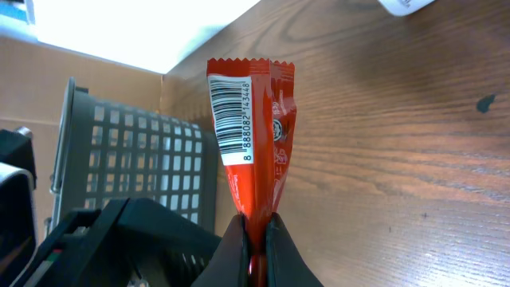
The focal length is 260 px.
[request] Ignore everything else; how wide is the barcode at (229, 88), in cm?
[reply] Something like 1.3 centimetres.
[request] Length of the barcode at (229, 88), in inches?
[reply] My estimate is 1.2 inches.
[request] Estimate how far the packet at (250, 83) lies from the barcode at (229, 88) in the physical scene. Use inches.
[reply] ~0.3 inches
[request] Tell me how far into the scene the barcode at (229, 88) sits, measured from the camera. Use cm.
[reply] Estimated at 9.1 centimetres.
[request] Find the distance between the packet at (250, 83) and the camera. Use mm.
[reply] That's 91 millimetres.
